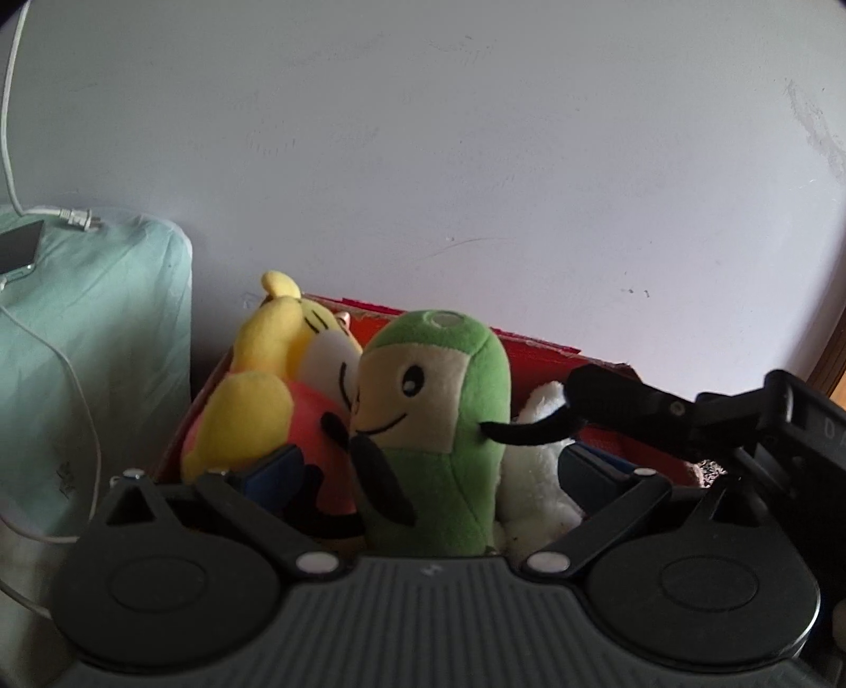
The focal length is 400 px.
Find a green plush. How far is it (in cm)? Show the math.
Position in the image: (433, 376)
Edge pixels: (351, 424), (496, 443)
Size in the image = √((496 − 351)² + (443 − 424)²) = 146 px
Actual size ≈ 6.0 cm
Depth = focal length × actual size / size in the image = 400 × 6.0 / 146 = 16.4 cm
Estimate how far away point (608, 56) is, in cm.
26.9
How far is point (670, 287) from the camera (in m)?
0.40
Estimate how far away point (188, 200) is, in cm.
35.3
